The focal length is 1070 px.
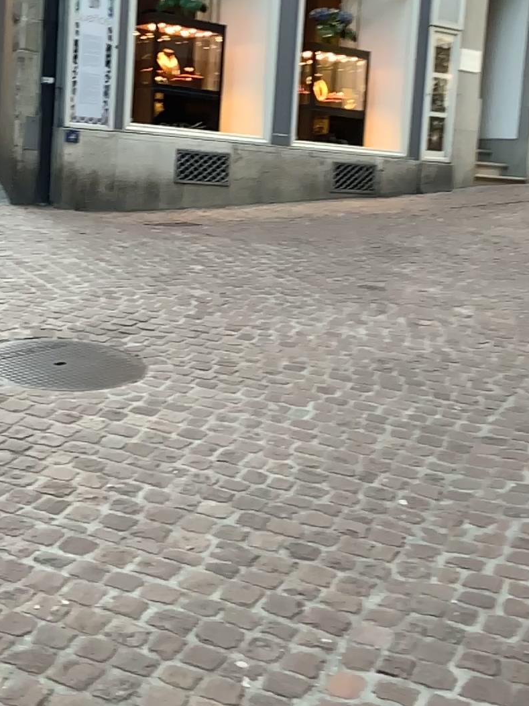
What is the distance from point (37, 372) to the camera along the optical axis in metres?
4.22

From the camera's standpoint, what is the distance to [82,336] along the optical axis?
4.76 meters

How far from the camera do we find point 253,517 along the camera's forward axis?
125 inches

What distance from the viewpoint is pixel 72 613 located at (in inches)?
100

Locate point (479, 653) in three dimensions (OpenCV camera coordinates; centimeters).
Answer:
(49, 68, 256)

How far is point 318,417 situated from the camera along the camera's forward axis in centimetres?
410

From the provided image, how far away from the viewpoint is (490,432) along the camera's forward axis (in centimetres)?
409

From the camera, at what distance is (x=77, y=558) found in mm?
2808

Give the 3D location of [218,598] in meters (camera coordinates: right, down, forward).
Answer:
(-0.11, 0.60, 2.71)

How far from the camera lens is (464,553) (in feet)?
10.1

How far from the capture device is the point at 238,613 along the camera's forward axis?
2.65 meters
